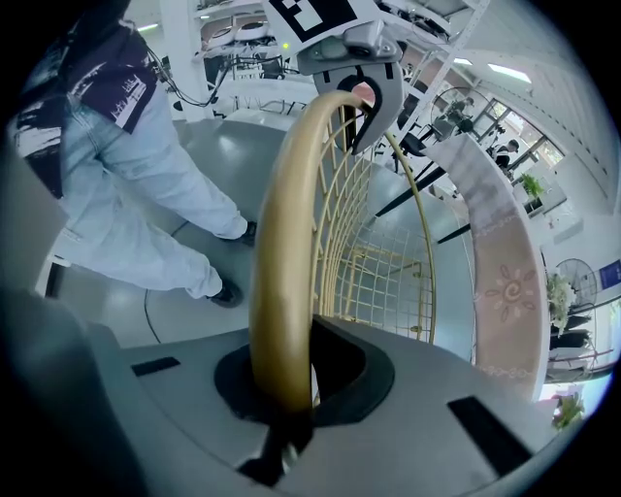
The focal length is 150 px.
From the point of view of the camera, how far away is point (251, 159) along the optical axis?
105.6 centimetres

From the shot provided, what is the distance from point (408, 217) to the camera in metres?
1.19

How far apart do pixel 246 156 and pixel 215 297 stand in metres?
1.09

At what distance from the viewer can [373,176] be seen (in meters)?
1.29

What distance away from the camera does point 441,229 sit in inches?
46.74

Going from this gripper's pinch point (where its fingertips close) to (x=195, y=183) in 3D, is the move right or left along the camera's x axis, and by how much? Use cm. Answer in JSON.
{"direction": "left", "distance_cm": 39.3}

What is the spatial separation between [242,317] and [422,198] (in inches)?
74.85

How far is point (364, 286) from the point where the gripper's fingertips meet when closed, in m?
0.85

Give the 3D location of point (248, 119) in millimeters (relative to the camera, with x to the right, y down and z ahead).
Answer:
(-854, -1759, 1586)

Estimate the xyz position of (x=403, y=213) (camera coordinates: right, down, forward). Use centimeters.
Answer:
(85.2, -29.9, 119.6)

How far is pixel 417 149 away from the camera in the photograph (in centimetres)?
147.4

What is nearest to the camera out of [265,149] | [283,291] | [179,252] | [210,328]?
[283,291]

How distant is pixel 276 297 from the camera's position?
0.199 feet

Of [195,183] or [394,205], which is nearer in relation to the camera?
[195,183]

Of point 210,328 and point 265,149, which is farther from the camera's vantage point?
point 265,149

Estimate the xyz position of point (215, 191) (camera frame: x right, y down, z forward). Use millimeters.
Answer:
(-390, -224, 527)

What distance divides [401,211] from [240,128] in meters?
1.80

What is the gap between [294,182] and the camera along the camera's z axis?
6.8 cm

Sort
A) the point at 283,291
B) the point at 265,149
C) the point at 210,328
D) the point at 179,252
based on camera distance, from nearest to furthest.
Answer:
the point at 283,291 < the point at 179,252 < the point at 210,328 < the point at 265,149

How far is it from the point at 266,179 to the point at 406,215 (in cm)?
123.7

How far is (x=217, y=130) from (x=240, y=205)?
1.11 meters

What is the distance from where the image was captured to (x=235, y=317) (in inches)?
26.12

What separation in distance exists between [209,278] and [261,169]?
34.49 inches

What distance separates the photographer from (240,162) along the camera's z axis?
102.6 centimetres

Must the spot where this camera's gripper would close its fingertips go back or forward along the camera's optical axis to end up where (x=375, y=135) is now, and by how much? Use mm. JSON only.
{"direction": "forward", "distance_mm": 28}

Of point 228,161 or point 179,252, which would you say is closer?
point 179,252

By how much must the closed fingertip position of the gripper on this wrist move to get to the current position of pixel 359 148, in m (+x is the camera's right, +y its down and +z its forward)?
(0.068, -0.173, 0.050)
